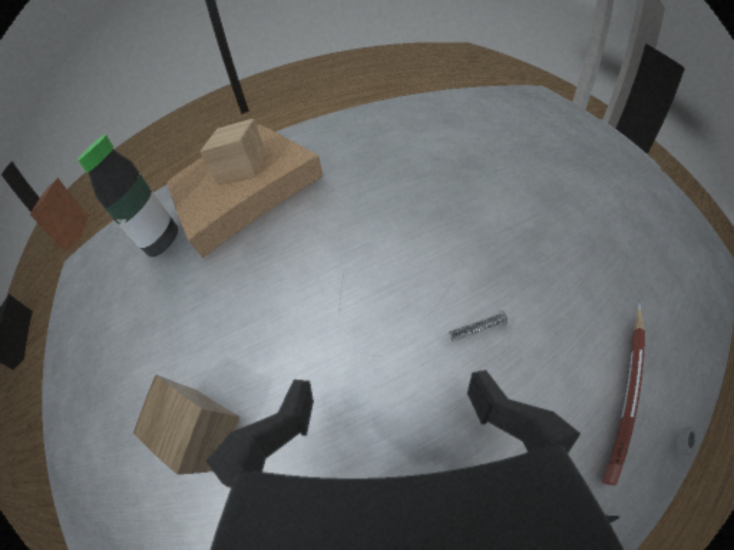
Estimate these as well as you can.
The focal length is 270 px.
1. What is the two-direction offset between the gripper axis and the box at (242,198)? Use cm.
left: 10.1, up: 7.4
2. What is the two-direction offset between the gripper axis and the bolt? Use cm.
right: 5.4, up: 0.7
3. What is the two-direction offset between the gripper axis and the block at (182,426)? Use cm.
left: 9.2, down: 1.6
